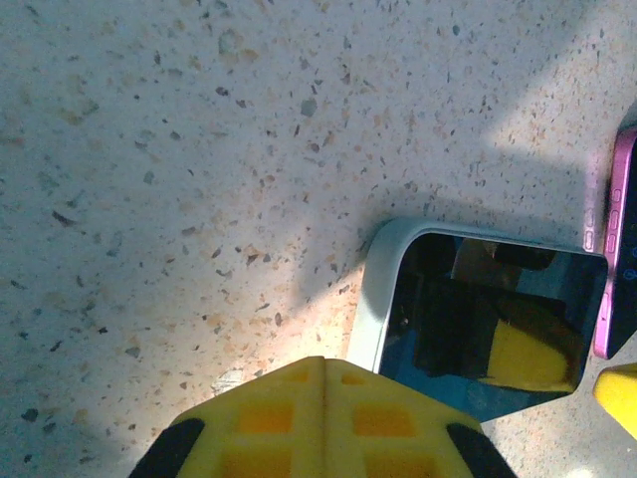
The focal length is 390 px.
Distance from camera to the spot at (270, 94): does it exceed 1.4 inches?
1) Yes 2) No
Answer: 1
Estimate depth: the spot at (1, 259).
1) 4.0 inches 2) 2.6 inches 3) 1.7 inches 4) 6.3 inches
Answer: 2
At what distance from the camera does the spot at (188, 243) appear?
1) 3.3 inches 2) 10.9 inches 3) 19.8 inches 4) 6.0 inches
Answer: 1
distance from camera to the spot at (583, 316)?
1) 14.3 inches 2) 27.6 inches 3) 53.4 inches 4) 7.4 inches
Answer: 4
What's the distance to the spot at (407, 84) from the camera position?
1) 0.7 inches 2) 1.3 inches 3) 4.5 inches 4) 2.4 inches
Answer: 3
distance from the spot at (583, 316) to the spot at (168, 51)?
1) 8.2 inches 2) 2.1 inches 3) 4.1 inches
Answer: 1
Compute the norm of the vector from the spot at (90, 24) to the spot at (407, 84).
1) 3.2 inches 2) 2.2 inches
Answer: 1
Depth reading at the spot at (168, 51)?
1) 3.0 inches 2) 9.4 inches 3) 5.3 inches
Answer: 1
